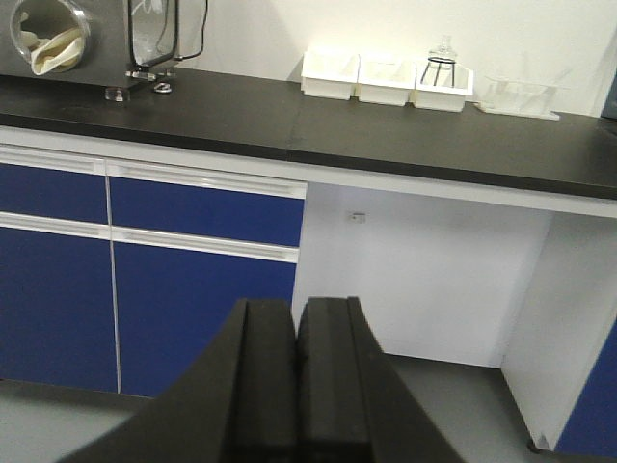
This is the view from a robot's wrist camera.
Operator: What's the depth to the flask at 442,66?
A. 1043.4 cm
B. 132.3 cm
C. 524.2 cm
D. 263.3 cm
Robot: B
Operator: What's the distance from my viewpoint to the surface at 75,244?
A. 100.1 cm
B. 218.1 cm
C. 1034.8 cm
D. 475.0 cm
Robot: A
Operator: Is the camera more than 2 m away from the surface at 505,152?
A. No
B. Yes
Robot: A
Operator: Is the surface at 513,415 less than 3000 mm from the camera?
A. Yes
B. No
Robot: A
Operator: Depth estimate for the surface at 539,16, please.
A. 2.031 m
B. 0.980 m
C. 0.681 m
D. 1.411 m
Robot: D
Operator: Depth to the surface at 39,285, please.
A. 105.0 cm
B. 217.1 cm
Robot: A
